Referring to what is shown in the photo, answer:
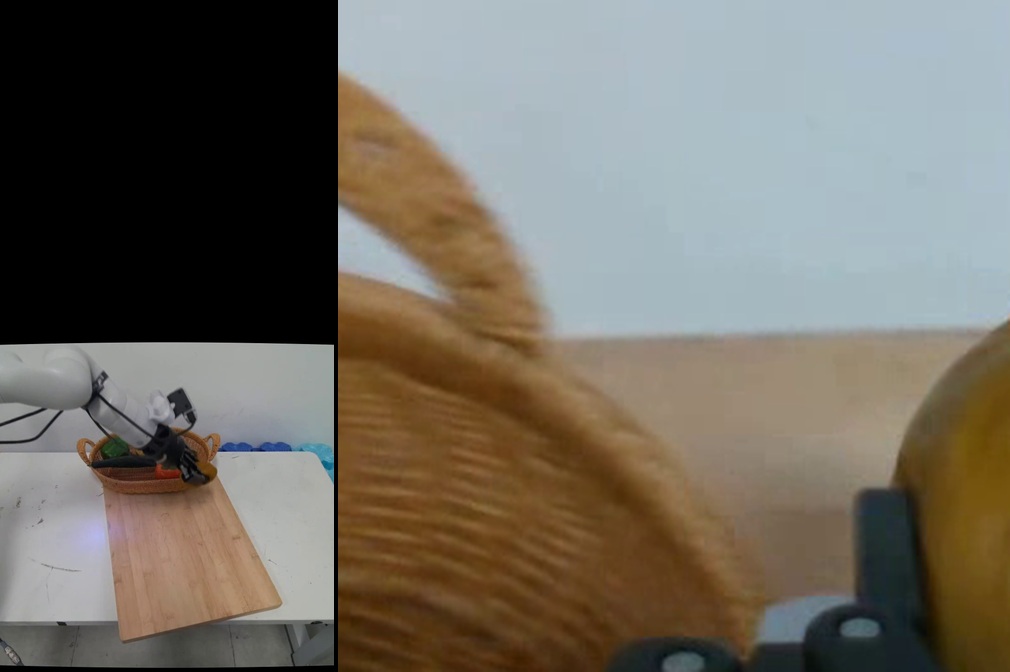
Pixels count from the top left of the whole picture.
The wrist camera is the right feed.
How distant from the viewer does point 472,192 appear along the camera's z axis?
28.1 centimetres

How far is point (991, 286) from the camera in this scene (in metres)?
0.384

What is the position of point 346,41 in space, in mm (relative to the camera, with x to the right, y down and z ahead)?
(-93, -85, 461)

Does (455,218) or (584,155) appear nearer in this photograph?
(455,218)

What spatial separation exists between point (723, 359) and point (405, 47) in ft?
0.504

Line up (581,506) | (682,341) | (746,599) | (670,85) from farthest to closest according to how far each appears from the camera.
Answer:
(670,85) > (682,341) > (581,506) > (746,599)

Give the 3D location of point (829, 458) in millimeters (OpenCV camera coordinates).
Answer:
(35, 28, 342)

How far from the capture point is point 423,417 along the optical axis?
0.318 m

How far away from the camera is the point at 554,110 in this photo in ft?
1.433

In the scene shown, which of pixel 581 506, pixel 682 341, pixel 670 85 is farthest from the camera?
pixel 670 85

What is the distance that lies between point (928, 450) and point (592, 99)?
0.904 ft

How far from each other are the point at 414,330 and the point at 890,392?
110 mm

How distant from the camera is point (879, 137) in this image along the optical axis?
41.3cm

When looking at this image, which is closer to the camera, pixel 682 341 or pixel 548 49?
pixel 682 341

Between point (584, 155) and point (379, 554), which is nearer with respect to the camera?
point (379, 554)

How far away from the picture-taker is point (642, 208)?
41.5 centimetres

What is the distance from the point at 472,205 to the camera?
0.920 feet

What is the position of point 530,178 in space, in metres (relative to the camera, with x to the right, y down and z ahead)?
(-0.039, -0.043, 0.427)

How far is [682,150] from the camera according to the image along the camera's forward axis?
42.2 centimetres

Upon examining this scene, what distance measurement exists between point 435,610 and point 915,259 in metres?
0.152

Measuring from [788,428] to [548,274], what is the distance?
0.301 feet

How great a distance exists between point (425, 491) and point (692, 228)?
0.392ft

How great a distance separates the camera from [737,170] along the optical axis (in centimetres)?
41.6
